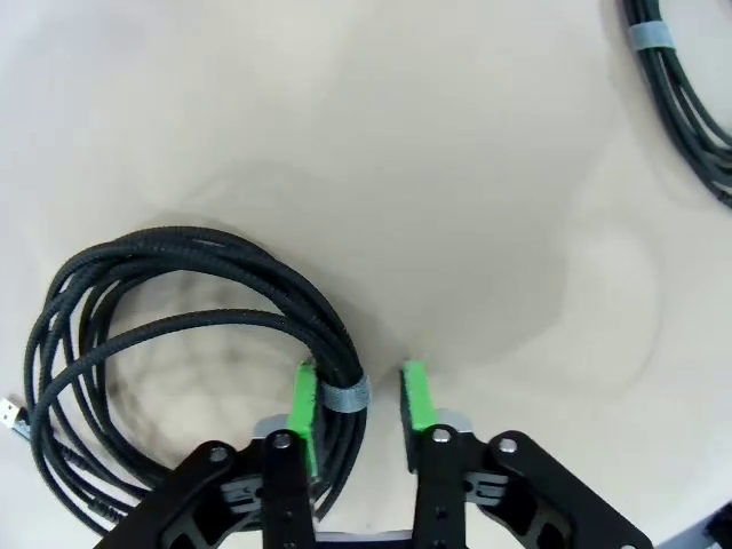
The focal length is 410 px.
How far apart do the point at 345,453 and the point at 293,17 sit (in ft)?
0.53

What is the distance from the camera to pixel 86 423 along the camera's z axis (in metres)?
0.15

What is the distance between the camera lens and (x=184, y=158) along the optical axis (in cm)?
13.0

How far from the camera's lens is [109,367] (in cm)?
14.7

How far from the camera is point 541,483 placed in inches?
3.48

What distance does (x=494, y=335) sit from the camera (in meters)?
0.16

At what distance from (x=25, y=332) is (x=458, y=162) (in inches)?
7.65

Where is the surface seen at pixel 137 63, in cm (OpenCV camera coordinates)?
(-8.1, -7.8, 11.8)

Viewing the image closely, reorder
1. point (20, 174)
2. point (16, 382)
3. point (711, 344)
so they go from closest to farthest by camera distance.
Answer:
1. point (20, 174)
2. point (16, 382)
3. point (711, 344)

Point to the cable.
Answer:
(172, 299)

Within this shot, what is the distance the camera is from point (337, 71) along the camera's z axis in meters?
0.13

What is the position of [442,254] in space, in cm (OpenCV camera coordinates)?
(2.8, -1.0, 14.6)

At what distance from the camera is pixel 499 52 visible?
12.8 cm

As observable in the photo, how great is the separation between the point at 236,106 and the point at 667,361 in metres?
0.23

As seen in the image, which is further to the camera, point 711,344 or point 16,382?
point 711,344

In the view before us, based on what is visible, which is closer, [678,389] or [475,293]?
[475,293]

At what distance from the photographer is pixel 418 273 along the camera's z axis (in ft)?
0.48

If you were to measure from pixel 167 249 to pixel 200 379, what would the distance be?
0.206ft
